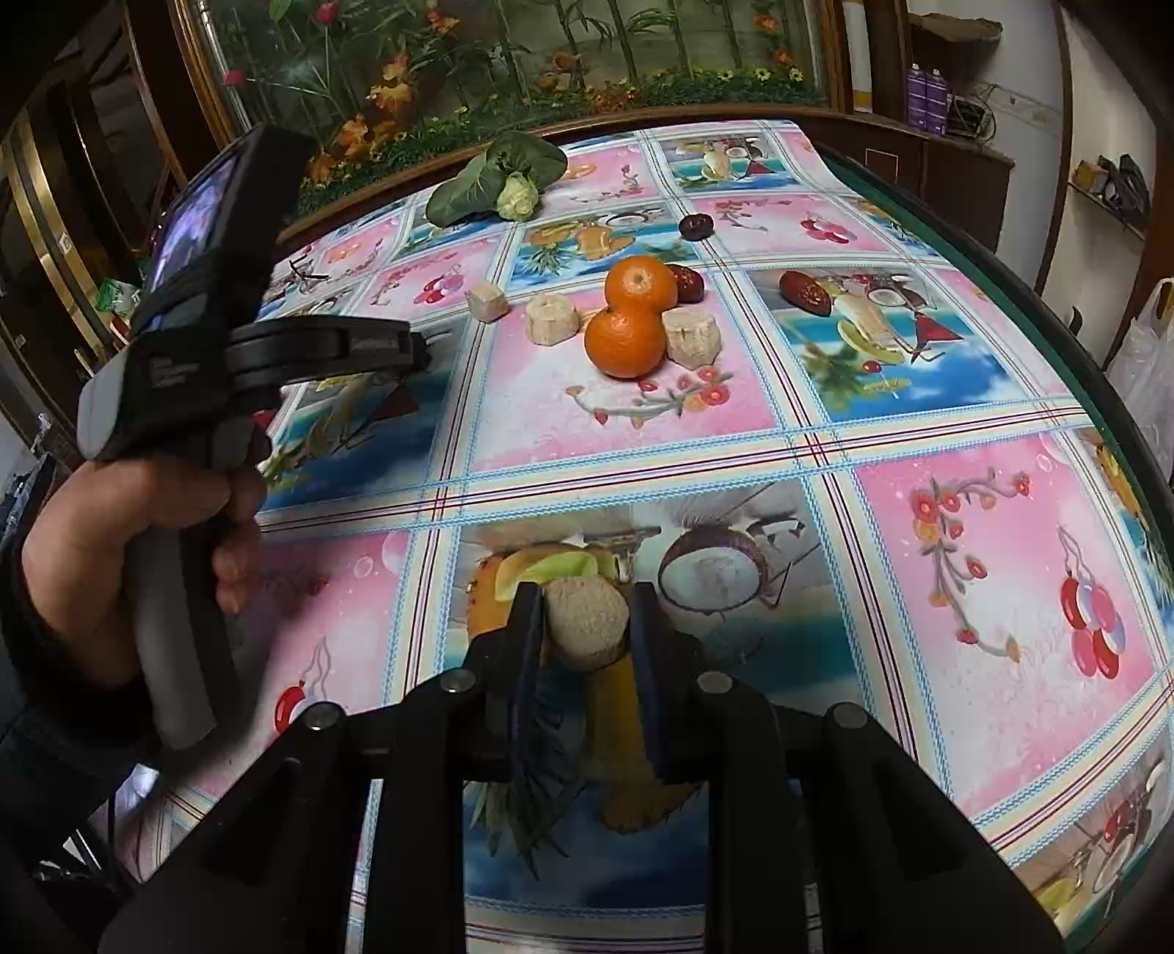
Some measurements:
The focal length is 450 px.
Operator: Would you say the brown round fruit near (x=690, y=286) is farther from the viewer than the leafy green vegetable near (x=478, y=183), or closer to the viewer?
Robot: closer
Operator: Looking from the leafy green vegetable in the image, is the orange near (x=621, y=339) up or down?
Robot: down
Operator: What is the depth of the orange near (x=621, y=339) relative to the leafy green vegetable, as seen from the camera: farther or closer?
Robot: closer
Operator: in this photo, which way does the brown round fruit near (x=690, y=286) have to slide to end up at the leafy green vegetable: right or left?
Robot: left
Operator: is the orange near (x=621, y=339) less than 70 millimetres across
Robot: yes
